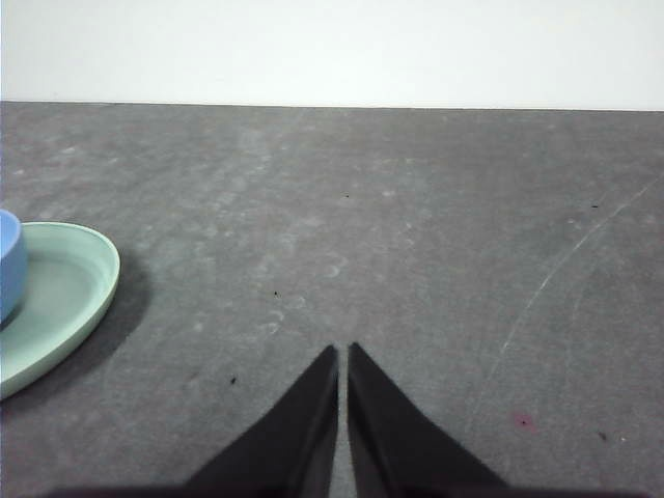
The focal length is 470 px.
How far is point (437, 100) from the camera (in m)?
0.686
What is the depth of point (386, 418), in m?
0.084
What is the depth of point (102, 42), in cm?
71.9
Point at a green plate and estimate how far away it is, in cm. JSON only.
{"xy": [73, 259], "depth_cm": 37.4}
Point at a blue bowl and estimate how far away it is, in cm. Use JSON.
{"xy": [12, 246], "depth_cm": 28.5}
